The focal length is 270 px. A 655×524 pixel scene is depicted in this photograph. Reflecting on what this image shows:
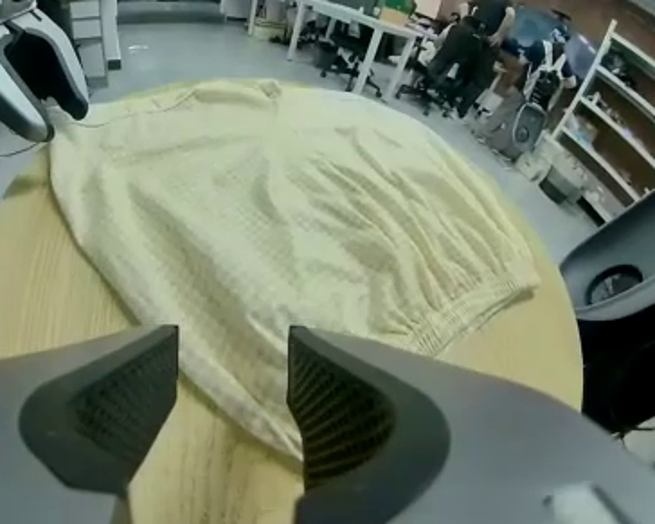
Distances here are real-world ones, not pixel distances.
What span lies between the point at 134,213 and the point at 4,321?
0.366 feet

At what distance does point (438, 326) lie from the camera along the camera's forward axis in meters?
0.199

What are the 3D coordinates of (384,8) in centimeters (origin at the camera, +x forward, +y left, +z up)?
(174.0, -64.7, 202.2)

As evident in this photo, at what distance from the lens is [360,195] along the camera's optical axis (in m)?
0.253

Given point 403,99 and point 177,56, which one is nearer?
point 177,56

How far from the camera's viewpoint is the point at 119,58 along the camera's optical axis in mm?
1496

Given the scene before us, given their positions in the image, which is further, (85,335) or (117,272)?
(117,272)

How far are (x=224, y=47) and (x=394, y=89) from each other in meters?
2.138

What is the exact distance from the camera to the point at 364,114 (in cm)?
38.0

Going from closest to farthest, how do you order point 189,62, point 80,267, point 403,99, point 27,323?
point 27,323 → point 80,267 → point 189,62 → point 403,99

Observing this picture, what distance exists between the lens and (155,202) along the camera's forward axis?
17.1 centimetres

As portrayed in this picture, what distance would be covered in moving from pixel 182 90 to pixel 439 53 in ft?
9.674

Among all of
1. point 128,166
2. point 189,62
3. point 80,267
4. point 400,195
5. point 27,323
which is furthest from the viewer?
point 189,62

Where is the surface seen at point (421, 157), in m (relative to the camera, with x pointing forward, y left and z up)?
(0.338, -0.125, 0.125)

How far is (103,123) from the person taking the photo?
190mm

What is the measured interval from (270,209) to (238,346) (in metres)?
0.111

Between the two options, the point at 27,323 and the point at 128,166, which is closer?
the point at 27,323

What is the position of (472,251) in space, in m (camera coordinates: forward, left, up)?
(0.256, -0.133, 0.006)

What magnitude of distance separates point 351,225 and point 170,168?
0.164m

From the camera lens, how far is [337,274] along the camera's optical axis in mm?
197

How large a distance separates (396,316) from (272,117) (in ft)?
0.819

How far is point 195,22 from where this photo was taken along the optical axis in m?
3.021

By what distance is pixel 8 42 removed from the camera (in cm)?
6.3
